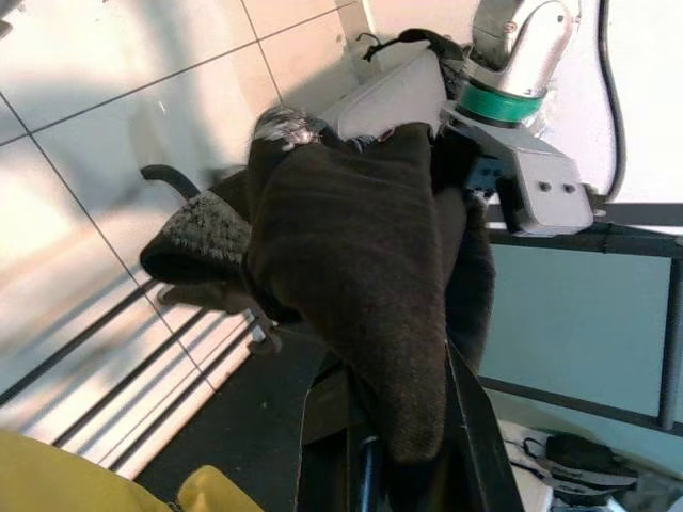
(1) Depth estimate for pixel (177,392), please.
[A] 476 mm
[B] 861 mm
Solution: B
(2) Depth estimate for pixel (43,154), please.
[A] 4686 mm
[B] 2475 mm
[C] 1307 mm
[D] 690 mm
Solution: D
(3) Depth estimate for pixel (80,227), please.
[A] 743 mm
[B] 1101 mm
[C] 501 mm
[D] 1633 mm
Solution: A
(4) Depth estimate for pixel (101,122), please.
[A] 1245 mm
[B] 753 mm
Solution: B
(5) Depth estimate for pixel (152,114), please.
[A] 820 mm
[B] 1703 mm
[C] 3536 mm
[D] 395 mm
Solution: A
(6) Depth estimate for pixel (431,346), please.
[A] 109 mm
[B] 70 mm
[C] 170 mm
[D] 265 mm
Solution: B
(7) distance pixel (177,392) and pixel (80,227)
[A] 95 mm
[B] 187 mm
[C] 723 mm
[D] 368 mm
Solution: D
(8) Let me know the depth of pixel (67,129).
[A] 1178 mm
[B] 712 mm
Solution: B
